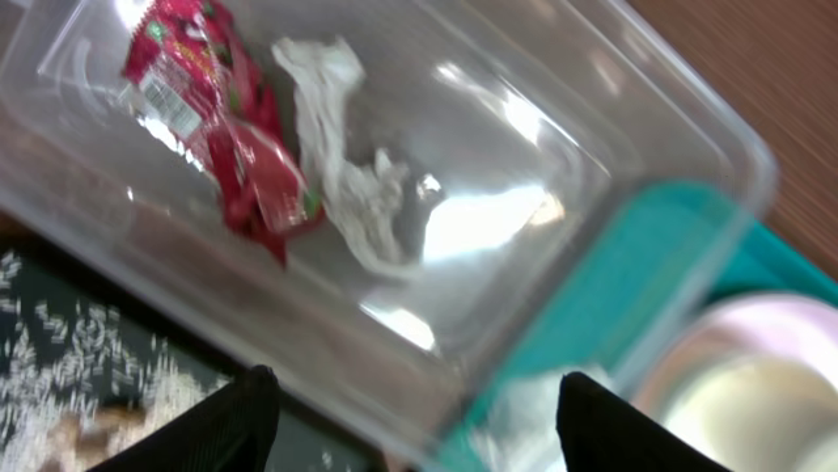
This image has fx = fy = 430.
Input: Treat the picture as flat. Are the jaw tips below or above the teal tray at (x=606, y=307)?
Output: Below.
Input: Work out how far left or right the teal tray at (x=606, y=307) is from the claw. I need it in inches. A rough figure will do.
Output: 5 inches to the right.
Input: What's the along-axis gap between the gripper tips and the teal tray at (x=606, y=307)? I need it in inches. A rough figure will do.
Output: 6 inches.
